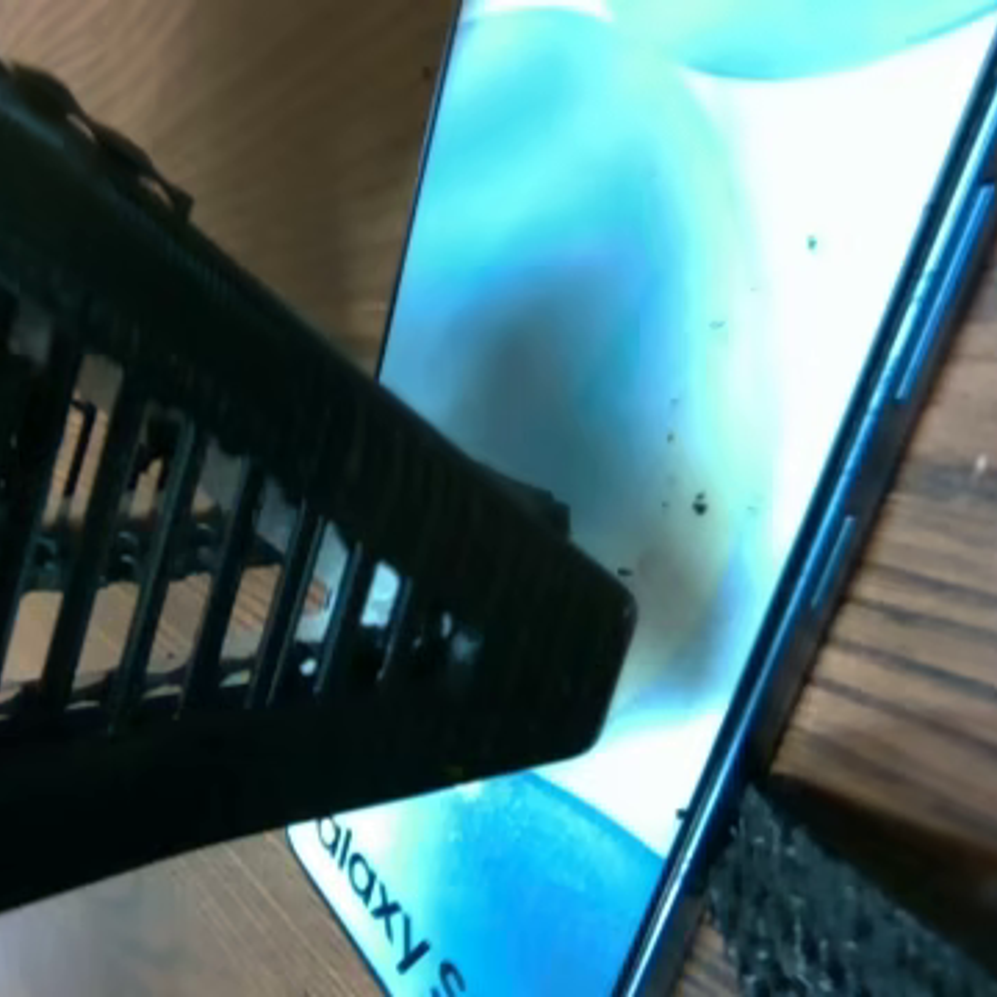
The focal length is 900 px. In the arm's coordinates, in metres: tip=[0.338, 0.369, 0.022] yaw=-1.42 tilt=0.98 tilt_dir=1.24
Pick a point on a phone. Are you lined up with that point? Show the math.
Phone: pixel (715, 189)
Where the gripper would land if it went straight down: (557, 767)
Gap right in the image ≈ 0.019 m
Gap up in the image ≈ 0.068 m
Image right, in the arm's axes = (cos(yaw), sin(yaw)) = (cos(-1.42), sin(-1.42)) = (0.150, -0.989)
Image up, in the arm's axes = (-sin(yaw), cos(yaw)) = (0.989, 0.150)
Move = gap right × image right + gap up × image up = 0.019 × (0.150, -0.989) + 0.068 × (0.989, 0.150) = (0.070, -0.009) m
Goal = tip + move = (0.338, 0.369) + (0.070, -0.009) = (0.408, 0.360) m
Length of the move = √(0.070² + (-0.009)²) = 0.071 m
Lined up (within 0.02 m)? 0.071 ≥ 0.02, so no
